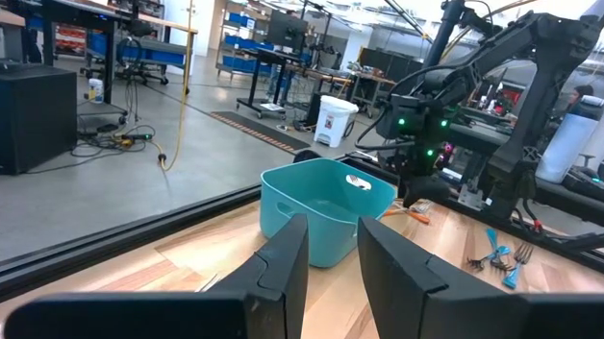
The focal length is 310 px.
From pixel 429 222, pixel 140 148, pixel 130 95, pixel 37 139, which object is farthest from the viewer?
pixel 130 95

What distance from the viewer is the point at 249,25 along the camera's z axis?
496.7 centimetres

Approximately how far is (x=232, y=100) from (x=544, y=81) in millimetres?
5455

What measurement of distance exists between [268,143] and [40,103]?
2.291 metres

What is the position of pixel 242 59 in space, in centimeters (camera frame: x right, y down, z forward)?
(-101.9, -190.5, 540.0)

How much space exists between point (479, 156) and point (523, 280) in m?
0.569

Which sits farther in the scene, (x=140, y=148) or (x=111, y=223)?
(x=140, y=148)

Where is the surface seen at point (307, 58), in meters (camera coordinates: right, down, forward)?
(0.085, -1.774, 4.977)

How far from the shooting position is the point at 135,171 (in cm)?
240.2

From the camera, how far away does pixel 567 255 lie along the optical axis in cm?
62.0

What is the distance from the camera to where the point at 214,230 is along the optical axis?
1.331 ft

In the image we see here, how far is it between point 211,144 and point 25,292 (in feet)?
10.626

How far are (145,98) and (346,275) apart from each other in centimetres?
475.0

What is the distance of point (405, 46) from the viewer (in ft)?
16.879

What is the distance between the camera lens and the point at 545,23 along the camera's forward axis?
511 millimetres

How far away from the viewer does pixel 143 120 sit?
11.624ft

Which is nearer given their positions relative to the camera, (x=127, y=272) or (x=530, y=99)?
(x=127, y=272)

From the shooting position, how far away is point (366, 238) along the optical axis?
9.3 cm

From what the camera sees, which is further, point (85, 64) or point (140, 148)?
point (85, 64)

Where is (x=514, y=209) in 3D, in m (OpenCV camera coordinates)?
(0.495, 0.094, 0.713)

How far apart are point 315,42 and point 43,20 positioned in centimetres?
352.0

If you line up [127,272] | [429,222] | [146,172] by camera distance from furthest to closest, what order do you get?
[146,172] > [429,222] > [127,272]

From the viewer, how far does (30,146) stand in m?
2.008
